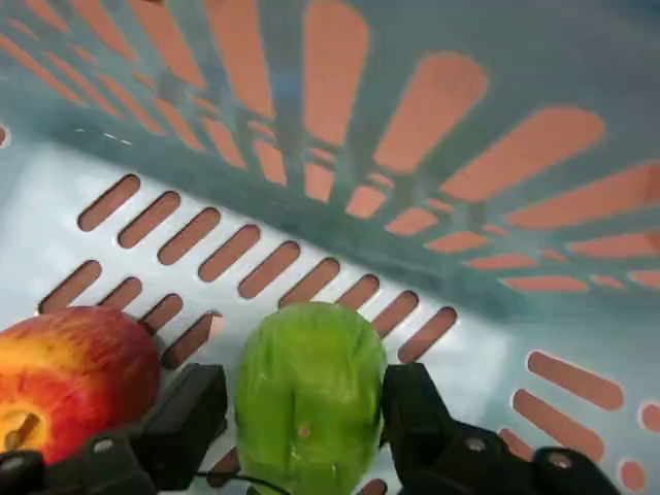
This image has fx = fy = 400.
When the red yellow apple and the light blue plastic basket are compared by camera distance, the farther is the red yellow apple.
